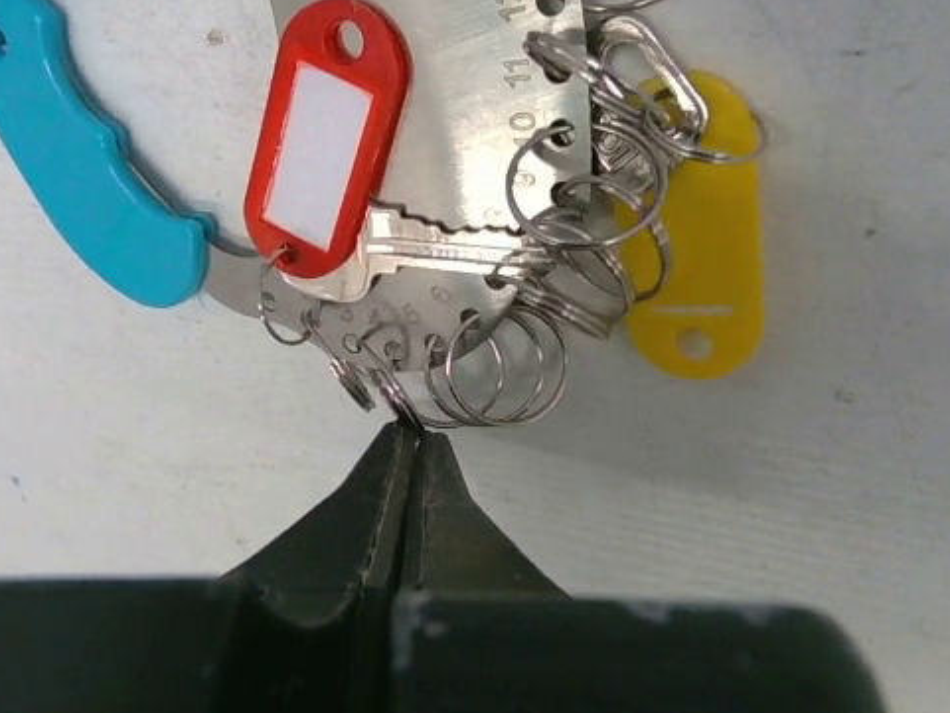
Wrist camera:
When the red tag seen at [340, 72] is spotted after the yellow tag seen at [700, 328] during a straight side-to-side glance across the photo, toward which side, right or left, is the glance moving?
left

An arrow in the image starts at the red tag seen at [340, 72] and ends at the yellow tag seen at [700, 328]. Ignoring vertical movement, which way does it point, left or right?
right

